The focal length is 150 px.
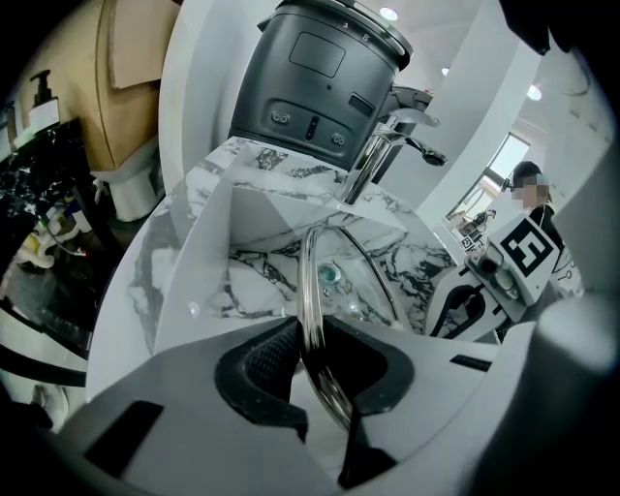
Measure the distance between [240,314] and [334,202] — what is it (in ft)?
0.787

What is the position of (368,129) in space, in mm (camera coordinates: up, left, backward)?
(499, -252, -495)

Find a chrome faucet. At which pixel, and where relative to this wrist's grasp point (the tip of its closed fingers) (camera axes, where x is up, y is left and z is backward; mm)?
[373,160], offset (197, -99, -100)

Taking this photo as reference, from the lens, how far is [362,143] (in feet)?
1.768

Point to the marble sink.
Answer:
(193, 282)

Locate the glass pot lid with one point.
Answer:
[354,275]

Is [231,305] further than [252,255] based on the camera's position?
No

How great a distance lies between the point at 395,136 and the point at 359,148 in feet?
1.581

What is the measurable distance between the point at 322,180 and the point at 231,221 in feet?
0.613

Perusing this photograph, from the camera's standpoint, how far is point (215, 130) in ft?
1.820

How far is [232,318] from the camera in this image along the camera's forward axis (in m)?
0.185

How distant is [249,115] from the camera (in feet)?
1.279

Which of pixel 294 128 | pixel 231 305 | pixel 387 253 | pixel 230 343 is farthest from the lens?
pixel 294 128

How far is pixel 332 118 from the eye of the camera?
43.6cm

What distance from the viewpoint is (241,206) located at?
0.659 ft

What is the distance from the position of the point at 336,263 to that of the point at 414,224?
0.746 ft

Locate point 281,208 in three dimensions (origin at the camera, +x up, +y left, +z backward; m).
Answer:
(0.059, 0.042, -0.219)

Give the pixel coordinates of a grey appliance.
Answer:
(319, 77)

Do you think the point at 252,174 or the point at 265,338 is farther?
the point at 252,174

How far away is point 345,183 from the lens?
25.5cm

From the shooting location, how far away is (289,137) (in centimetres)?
46.0
